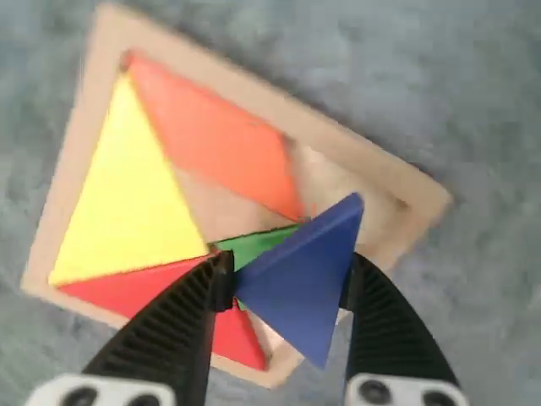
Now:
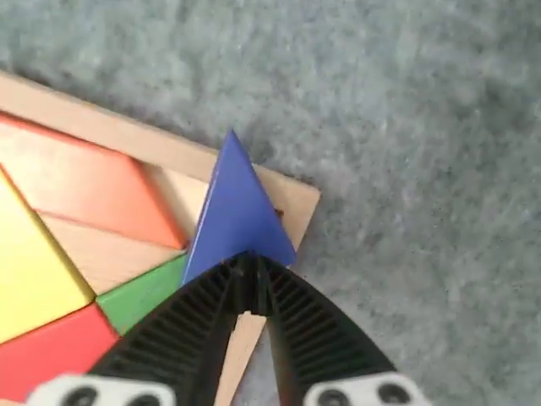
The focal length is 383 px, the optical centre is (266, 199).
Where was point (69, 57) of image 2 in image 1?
[235, 20]
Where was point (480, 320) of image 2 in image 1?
[535, 313]
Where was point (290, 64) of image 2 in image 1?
[448, 61]
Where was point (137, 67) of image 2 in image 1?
[298, 40]
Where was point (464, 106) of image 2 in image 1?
out of view
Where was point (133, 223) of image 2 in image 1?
[266, 190]
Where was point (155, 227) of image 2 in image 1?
[285, 196]
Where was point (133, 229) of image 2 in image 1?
[264, 195]
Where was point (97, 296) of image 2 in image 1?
[213, 243]
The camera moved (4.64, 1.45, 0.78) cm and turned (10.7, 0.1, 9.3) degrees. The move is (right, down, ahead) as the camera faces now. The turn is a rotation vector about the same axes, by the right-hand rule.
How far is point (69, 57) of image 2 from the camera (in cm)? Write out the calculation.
In image 1: (235, 20)
Lens distortion: small
Without the rotation = (235, 20) rotated by (-10.7, -0.1, -9.3) degrees = (215, 107)
Disparity in x = 215 - 69 = 146 px
Pixels from centre = 215 - 266 = -51 px
Depth = (focal length · move right - pixels from centre · move ahead) / disparity = (383 · 4.64 - (-51) · 0.78) / 146 = (1777.12 - (-39.78)) / 146 = 1816.9 / 146 = 12.4 cm
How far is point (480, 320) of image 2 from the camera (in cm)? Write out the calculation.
In image 1: (535, 313)
Lens distortion: small
Without the rotation = (535, 313) rotated by (-10.7, -0.1, -9.3) degrees = (574, 346)
Disparity in x = 574 - 480 = 94 px
Pixels from centre = 574 - 266 = 308 px
Depth = (focal length · move right - pixels from centre · move ahead) / disparity = (383 · 4.64 - 308 · 0.78) / 94 = (1777.12 - 240.24) / 94 = 1536.88 / 94 = 16.3 cm
